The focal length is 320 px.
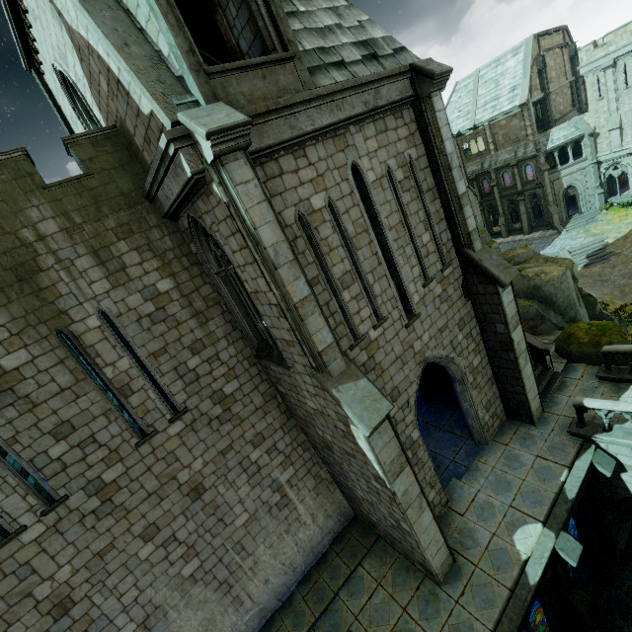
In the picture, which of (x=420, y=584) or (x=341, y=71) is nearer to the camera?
(x=341, y=71)

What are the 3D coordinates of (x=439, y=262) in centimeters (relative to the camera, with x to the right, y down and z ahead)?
(393, -171, 1002)

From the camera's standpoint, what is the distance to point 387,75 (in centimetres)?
805

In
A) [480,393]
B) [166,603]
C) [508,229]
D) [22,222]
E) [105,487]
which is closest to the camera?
[22,222]

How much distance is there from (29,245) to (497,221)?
174 ft

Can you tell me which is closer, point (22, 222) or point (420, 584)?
point (22, 222)

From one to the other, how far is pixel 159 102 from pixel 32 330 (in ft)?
19.1

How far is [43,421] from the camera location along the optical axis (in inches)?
294

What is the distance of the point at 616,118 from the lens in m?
32.2

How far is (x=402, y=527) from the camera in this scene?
8.60 meters

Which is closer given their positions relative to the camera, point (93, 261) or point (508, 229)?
point (93, 261)

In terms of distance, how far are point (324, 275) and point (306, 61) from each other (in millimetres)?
4853

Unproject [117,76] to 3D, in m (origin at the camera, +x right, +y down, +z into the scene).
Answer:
(-4.01, -4.82, 6.36)

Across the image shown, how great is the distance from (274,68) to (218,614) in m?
14.3

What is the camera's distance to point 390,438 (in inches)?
298

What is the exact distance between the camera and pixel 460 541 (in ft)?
31.7

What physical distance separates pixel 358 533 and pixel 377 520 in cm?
162

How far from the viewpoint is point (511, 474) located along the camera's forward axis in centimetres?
1080

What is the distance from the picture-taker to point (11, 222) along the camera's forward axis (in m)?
7.02

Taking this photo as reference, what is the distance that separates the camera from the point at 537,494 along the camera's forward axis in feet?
32.4

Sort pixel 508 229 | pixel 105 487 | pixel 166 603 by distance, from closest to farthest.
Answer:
pixel 105 487 < pixel 166 603 < pixel 508 229

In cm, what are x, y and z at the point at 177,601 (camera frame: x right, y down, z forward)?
(-387, 797, 880)

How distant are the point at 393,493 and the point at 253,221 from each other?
276 inches
